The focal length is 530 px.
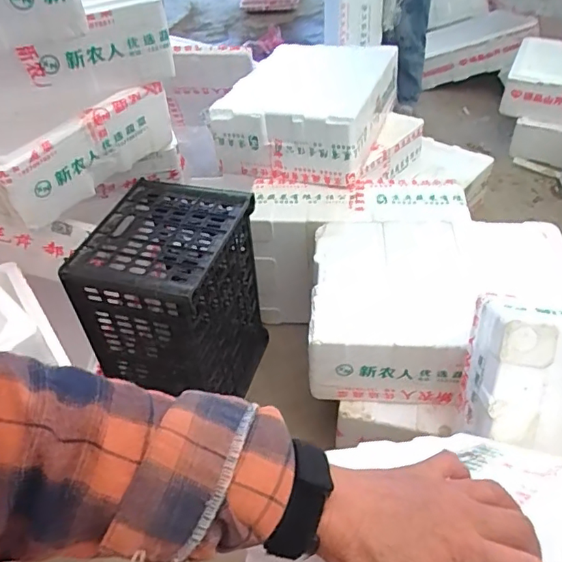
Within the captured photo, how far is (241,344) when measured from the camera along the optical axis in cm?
143.1

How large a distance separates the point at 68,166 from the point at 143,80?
25.1 cm

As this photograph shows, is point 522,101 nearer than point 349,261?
No

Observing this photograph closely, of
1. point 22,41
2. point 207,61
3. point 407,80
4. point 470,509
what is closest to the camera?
point 470,509

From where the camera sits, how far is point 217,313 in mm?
1215

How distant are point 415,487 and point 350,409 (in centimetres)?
87.3

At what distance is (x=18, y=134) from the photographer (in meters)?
1.122

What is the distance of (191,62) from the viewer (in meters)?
1.783

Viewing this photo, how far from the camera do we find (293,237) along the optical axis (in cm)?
142.0

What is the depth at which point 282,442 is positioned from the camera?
12.07 inches

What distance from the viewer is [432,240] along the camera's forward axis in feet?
4.320

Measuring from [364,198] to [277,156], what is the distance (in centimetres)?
27.1

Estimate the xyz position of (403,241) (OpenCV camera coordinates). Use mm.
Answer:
(302, -97, 1299)

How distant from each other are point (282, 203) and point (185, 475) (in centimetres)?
121.7

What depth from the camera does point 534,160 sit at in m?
2.192

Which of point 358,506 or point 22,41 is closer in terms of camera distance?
point 358,506

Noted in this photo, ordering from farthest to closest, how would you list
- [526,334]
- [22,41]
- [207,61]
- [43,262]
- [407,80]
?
[407,80] > [207,61] > [43,262] > [22,41] > [526,334]

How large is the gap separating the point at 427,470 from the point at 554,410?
60.1cm

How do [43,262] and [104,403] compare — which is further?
[43,262]

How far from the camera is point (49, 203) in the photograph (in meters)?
1.095

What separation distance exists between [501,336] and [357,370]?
1.107 feet

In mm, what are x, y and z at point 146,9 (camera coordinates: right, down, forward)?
(-266, -538, 1046)

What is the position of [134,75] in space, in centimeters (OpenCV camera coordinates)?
(-31.2, -43.6, 111.9)
